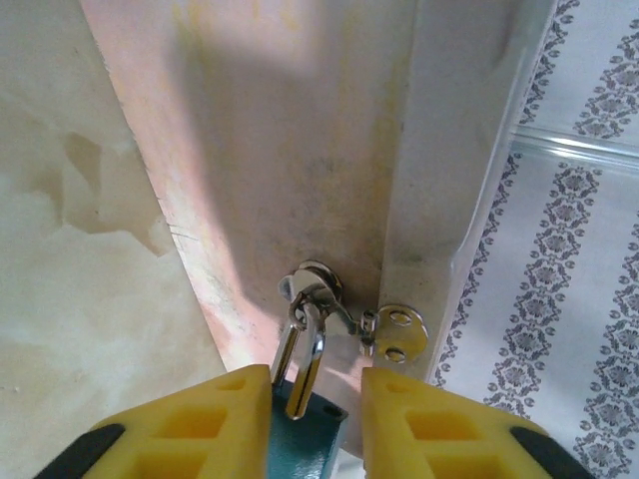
If the image is cropped to the columns between its right edge and the hasp at pixel (399, 332)'s center, is the padlock at pixel (300, 439)'s center inside the crop?
Answer: no
If the robot collected items in top-down order as shown in the photo, which of the padlock at pixel (300, 439) or the hasp at pixel (399, 332) would be collected earlier?
Answer: the hasp
Suppose a light puff of air blows the hasp at pixel (399, 332) slightly toward the camera's right. Do the hasp at pixel (399, 332) and the padlock at pixel (300, 439) end up further apart or closer together?
Answer: further apart
